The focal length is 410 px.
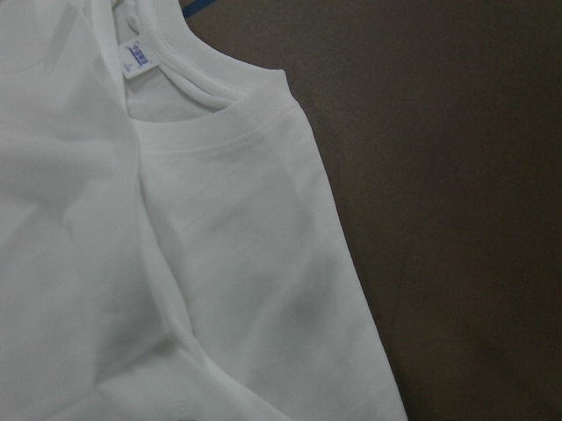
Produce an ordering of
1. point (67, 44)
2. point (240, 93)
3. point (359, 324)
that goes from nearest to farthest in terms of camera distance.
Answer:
point (359, 324)
point (240, 93)
point (67, 44)

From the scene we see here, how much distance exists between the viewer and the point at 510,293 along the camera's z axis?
0.17m

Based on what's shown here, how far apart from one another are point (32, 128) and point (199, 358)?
17.7 cm

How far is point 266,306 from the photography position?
18.8 centimetres

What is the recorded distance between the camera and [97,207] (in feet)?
0.73

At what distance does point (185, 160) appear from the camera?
8.86 inches

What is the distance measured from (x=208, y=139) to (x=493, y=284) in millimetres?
159

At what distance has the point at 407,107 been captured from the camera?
0.699ft

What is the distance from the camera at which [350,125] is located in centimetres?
21.6

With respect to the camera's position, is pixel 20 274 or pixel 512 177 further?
pixel 20 274

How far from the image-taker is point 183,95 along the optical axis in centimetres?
24.2

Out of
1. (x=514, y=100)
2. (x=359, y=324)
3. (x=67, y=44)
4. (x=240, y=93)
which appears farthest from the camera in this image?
(x=67, y=44)

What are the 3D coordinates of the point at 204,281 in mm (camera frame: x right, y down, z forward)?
(-38, 36, 198)

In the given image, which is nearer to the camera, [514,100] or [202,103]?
[514,100]

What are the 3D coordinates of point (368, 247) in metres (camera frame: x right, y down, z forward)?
(0.040, 0.018, 0.190)

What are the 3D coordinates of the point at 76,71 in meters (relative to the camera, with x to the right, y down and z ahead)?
(-0.132, -0.089, 0.261)

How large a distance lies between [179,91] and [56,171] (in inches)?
3.33

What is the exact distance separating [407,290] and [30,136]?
23.4 centimetres

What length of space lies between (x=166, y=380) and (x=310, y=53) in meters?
0.19

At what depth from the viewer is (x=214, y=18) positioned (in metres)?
0.26

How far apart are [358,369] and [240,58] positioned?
18.7cm

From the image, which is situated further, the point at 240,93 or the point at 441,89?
the point at 240,93

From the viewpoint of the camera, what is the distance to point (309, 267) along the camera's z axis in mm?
191
